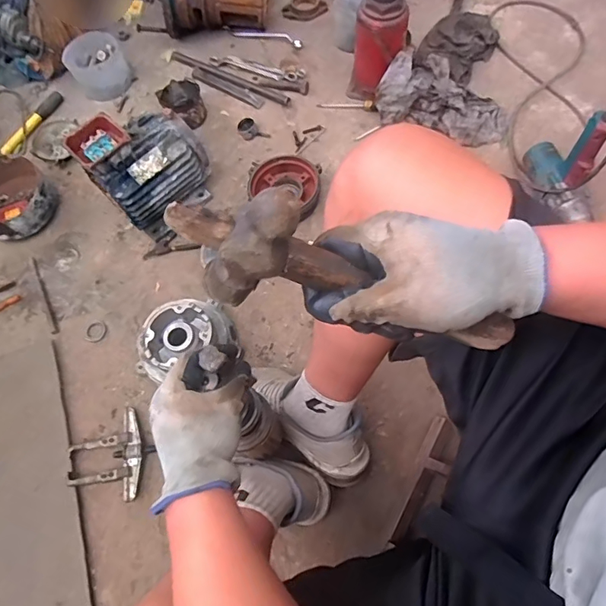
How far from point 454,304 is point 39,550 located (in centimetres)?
88.3

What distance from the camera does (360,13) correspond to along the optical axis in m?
1.019

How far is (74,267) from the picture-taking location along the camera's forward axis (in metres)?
1.053

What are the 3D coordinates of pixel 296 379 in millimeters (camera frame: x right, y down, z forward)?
(-11, 126, 747)

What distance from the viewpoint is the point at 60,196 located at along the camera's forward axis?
1.145m

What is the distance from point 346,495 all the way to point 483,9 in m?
1.374

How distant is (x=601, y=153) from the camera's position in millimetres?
874

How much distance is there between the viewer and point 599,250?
0.295 metres

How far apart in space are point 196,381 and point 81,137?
689mm

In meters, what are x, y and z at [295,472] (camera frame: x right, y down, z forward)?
(-0.013, 0.274, 0.735)

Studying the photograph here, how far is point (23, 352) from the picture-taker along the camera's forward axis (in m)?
0.965

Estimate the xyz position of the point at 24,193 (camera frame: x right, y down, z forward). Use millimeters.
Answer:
(-702, -276, 1147)

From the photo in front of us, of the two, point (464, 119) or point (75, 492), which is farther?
point (464, 119)

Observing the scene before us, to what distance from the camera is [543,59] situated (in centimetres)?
120.8

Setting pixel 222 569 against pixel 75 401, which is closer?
pixel 222 569

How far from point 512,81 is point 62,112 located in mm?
1219

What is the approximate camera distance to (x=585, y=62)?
1210mm

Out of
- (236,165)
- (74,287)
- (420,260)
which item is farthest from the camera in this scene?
(236,165)

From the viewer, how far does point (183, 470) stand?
39.4 centimetres

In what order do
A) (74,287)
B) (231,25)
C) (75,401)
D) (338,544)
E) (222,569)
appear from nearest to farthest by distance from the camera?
1. (222,569)
2. (338,544)
3. (75,401)
4. (74,287)
5. (231,25)

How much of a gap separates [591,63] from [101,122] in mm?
1235

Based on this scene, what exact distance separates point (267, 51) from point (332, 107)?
0.290m

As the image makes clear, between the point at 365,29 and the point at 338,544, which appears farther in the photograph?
the point at 365,29
